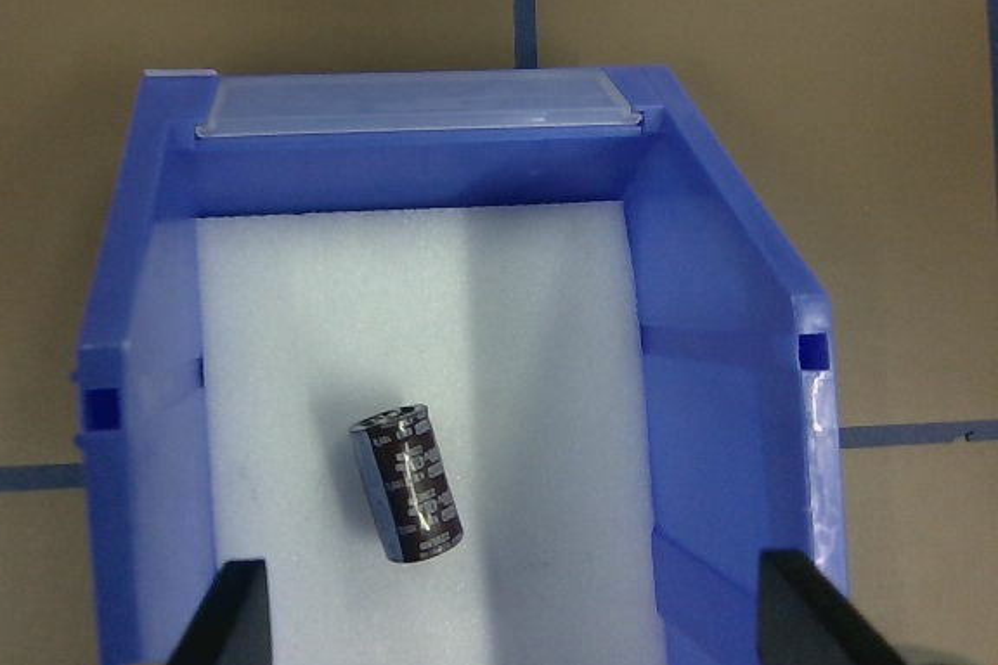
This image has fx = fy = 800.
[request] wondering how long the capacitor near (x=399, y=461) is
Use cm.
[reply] I'd guess 5.4 centimetres.
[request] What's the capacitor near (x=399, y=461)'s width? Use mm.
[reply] Maybe 29 millimetres.
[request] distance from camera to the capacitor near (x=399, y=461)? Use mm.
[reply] I'd estimate 286 millimetres.
